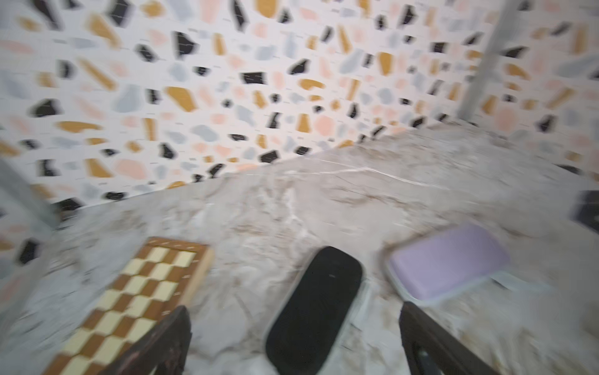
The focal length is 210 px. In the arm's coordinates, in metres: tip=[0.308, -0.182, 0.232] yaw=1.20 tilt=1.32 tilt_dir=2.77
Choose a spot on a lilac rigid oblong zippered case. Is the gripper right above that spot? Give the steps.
Lilac rigid oblong zippered case: at (441, 264)
Where the gripper would land: below the picture
Offset right in the picture ≈ 0.235 m
Offset up in the picture ≈ 0.151 m
Picture right, in the arm's axes = (cos(yaw), sin(yaw)) = (cos(1.20), sin(1.20)) = (0.362, 0.932)
Picture up, in the arm's axes = (-sin(yaw), cos(yaw)) = (-0.932, 0.362)
Move = offset right × picture right + offset up × picture up = 0.235 × (0.362, 0.932) + 0.151 × (-0.932, 0.362) = (-0.056, 0.274) m
Target = tip + move = (0.308, -0.182) + (-0.056, 0.274) = (0.252, 0.092) m
Length of the move = √((-0.056)² + 0.274²) = 0.280 m
Lined up (within 0.02 m)? 0.280 ≥ 0.02, so no
